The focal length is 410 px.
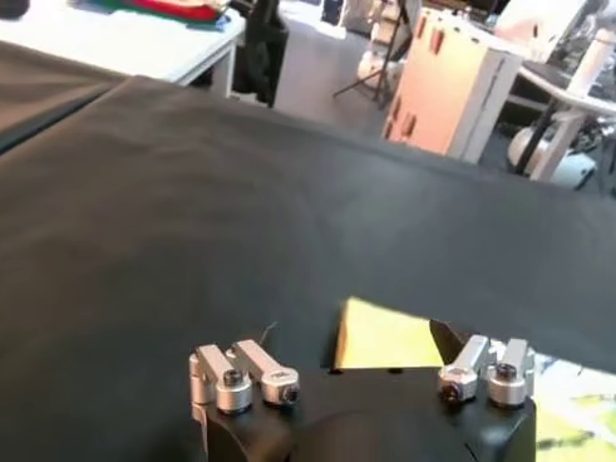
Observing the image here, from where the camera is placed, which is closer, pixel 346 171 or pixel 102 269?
pixel 102 269

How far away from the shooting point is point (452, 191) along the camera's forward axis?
0.499 metres

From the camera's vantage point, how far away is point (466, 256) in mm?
391

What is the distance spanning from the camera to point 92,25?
706mm

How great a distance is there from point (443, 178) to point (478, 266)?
0.174 m

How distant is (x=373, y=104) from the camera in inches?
133.53

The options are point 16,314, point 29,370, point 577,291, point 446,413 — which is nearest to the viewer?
point 446,413

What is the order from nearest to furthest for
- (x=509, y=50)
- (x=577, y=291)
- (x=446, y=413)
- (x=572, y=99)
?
(x=446, y=413), (x=577, y=291), (x=509, y=50), (x=572, y=99)

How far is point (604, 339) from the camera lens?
33.4 cm

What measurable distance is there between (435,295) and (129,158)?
30.7cm

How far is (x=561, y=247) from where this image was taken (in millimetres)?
445

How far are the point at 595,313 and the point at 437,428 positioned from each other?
1.050 feet

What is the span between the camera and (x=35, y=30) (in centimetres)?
62.8

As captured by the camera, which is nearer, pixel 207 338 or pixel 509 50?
pixel 207 338

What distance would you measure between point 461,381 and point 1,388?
21.5cm

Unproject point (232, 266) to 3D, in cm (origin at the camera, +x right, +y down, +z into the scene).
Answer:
(-5.6, 2.7, 31.5)

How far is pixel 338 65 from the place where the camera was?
4.120m

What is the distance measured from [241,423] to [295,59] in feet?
13.763

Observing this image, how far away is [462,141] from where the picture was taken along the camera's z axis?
3.946 ft

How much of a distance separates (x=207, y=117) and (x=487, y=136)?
0.965 meters

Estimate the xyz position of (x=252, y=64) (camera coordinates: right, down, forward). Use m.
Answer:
(-0.229, -0.697, 1.749)

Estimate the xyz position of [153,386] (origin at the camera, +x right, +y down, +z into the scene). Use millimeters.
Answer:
(-82, 83, 227)

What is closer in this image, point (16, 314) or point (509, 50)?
point (16, 314)
